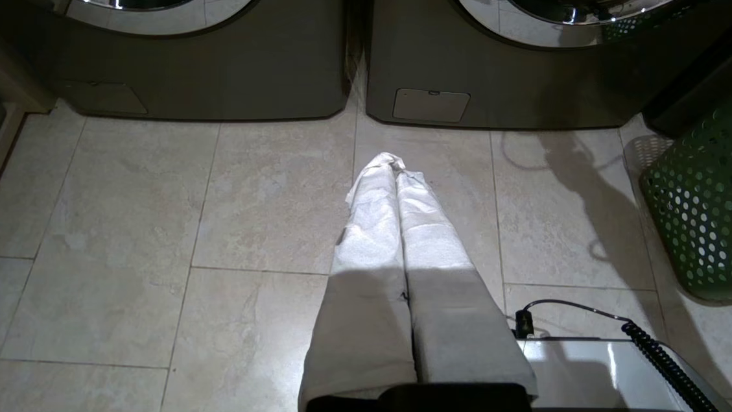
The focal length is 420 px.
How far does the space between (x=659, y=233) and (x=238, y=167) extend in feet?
3.25

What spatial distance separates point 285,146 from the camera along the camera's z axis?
3.414 feet

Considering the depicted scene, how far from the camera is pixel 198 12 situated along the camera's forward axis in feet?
2.33

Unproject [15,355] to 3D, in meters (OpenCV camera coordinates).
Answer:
(-0.716, 0.307, 0.838)

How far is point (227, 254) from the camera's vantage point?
0.93 m

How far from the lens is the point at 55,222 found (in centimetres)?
94.3

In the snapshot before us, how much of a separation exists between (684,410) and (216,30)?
96.7 centimetres

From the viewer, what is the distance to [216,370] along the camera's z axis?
2.761ft

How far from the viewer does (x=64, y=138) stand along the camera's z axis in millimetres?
1023

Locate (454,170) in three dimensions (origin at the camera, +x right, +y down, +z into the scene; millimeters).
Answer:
(215, -89, 1030)

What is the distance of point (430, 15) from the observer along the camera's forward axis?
2.417 ft

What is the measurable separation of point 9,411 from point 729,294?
1417 mm

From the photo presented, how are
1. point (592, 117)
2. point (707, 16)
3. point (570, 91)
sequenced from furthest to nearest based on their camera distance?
point (592, 117)
point (570, 91)
point (707, 16)

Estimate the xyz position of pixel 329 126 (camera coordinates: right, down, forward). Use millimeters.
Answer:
(-93, -204, 1069)

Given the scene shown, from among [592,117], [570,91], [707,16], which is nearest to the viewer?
[707,16]

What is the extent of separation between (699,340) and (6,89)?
1618mm

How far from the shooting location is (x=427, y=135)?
42.01 inches

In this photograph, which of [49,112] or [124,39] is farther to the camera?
[49,112]

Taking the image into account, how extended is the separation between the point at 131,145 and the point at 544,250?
1.02m

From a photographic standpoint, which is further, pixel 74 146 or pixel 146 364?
pixel 74 146

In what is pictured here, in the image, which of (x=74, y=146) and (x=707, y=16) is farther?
(x=74, y=146)

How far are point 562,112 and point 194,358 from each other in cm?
98.7

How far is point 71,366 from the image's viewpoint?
2.737ft
